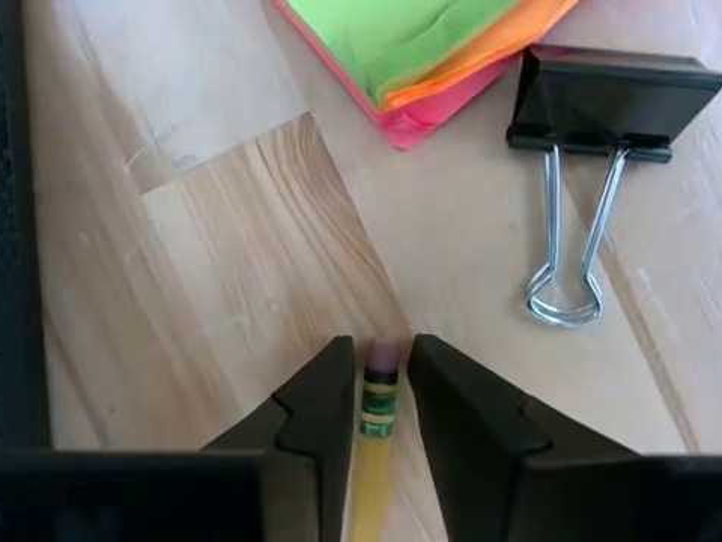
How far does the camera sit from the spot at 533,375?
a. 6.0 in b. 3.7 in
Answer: b
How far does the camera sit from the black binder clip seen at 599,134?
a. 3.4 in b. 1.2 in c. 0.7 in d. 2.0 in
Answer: a
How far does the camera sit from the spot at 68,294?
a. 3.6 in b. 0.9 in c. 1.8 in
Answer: a
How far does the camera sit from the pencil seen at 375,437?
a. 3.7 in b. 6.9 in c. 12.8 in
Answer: a
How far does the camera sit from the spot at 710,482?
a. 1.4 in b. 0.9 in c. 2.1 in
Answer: a
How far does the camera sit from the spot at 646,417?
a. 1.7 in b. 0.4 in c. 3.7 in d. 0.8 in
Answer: c
